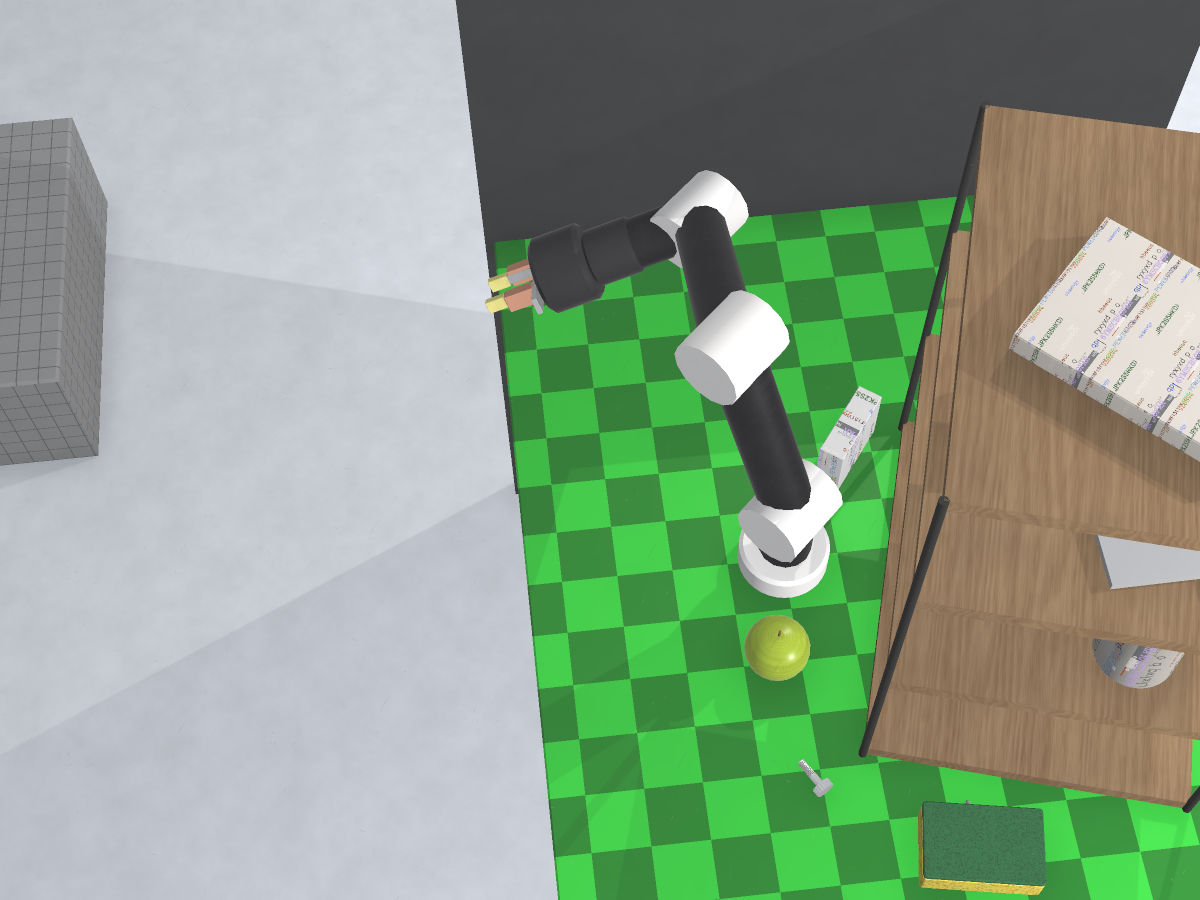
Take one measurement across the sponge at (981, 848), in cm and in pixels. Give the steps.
True size: about 11.7 cm
Endpoints: (918, 844), (1044, 852)
Size in pixels = sqrt((1044 - 918)^2 + (852 - 844)^2) = 126 px
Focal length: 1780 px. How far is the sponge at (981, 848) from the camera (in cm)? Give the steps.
Depth = focal length * true size / size in pixels = 1780 * 11.7 / 126 = 165.3 cm
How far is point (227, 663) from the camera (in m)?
2.472
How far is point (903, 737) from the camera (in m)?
1.739
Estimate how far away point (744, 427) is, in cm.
164.3
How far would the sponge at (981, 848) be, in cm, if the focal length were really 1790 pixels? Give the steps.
Depth = focal length * true size / size in pixels = 1790 * 11.7 / 126 = 166.2 cm
